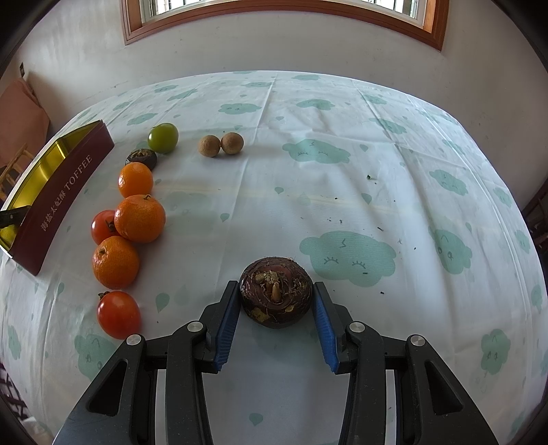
Ranking point (117, 211) and the green tomato near (163, 137) by depth, the farther comes out as the green tomato near (163, 137).
Relative to the camera, point (290, 149) sits at a depth of 20.5 cm.
The distance of the green tomato near (163, 137) from point (445, 221) is about 30.1 cm.
The depth of point (452, 186) is 18.8 cm.
In the comparison between point (196, 78) and point (302, 161), the closer to the camera is point (302, 161).
The 3D distance between point (290, 149) and point (196, 78) comes to 40.5 cm.
